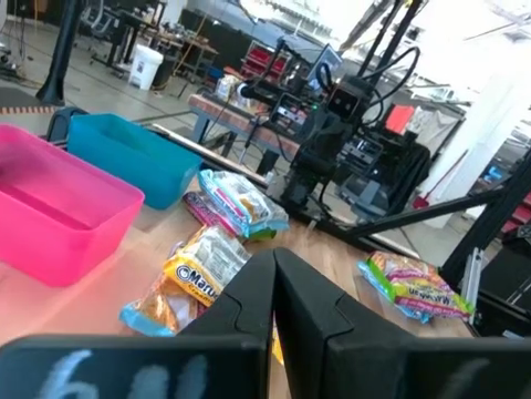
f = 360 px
**Question:** What is the Euclidean distance from the gripper fingertips to the packet located at <254, 215>? In cm, please. No need to be exact.
**Answer:** Approximately 40cm

